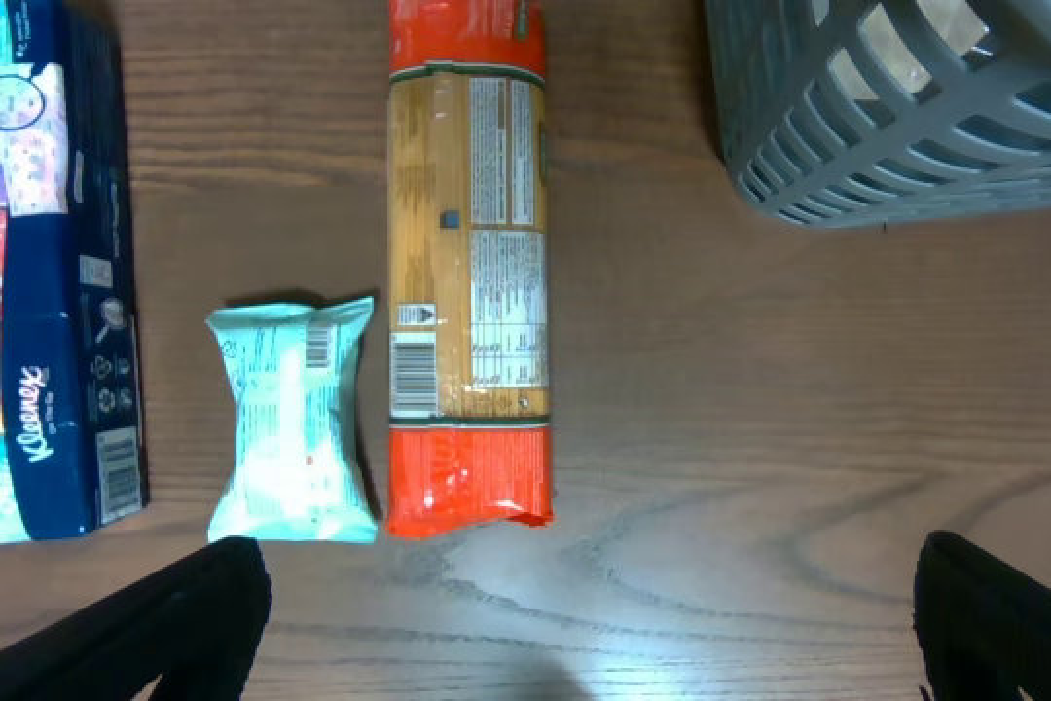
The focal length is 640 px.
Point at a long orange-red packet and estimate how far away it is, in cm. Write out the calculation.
Pixel: (468, 273)
Opposite edges: (390, 268), (547, 268)
Size in the image = 547 - 390 = 157 px
Actual size ~ 8.2 cm
Distance = focal length * actual size / size in the image = 640 * 8.2 / 157 = 33.4 cm
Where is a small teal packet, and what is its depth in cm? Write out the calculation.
Pixel: (292, 421)
Opposite edges: (292, 302), (292, 540)
Size in the image = 540 - 302 = 238 px
Actual size ~ 12.4 cm
Distance = focal length * actual size / size in the image = 640 * 12.4 / 238 = 33.3 cm
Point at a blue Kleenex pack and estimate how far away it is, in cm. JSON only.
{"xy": [36, 273], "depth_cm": 29.4}
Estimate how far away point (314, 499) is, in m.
0.320
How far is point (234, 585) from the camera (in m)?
0.089
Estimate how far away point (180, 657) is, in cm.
7.9
